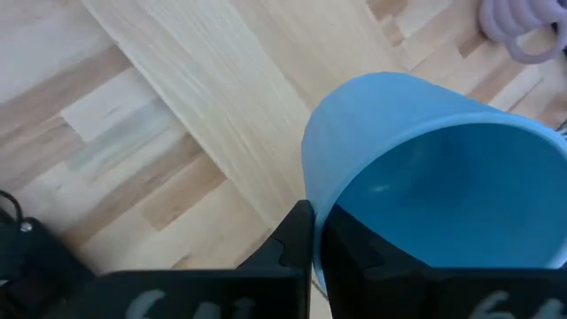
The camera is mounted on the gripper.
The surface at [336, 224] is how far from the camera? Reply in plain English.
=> The picture puts the surface at [336, 224] at a depth of 8.3 cm.
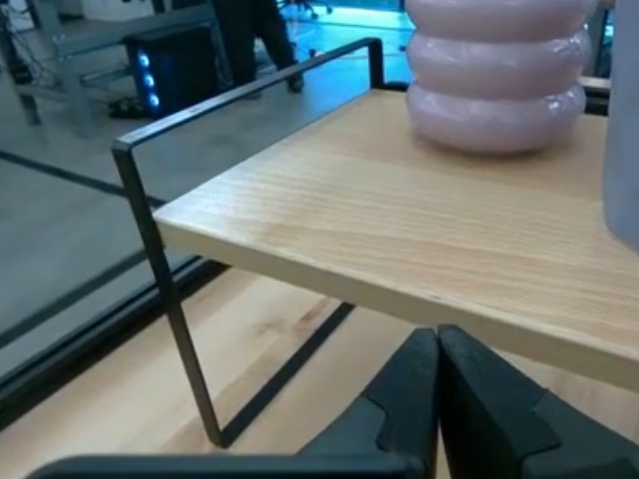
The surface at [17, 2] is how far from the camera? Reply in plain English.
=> The picture puts the surface at [17, 2] at a depth of 345.3 cm.
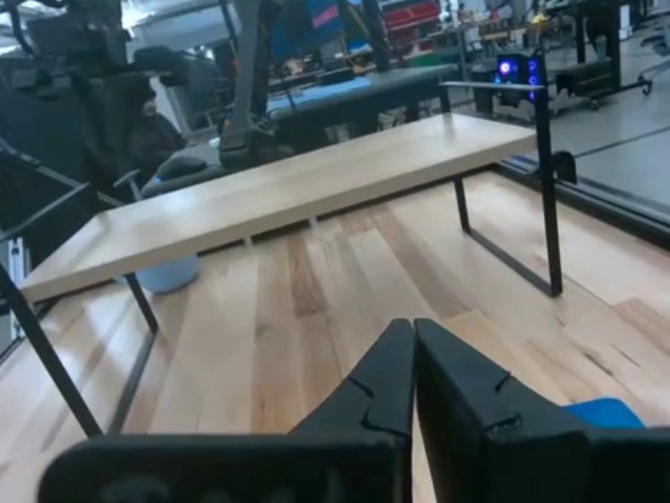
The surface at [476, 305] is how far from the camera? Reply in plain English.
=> The picture puts the surface at [476, 305] at a depth of 42.5 cm.
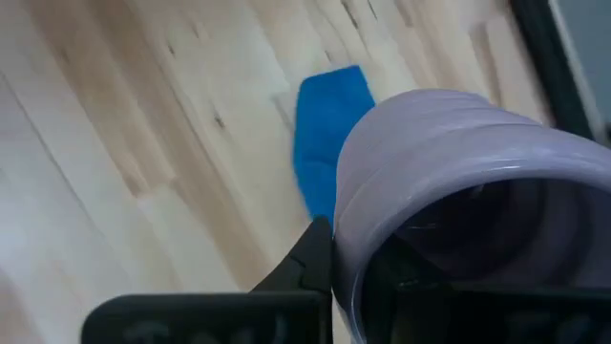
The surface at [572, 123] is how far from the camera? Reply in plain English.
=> The picture puts the surface at [572, 123] at a depth of 30.7 cm.
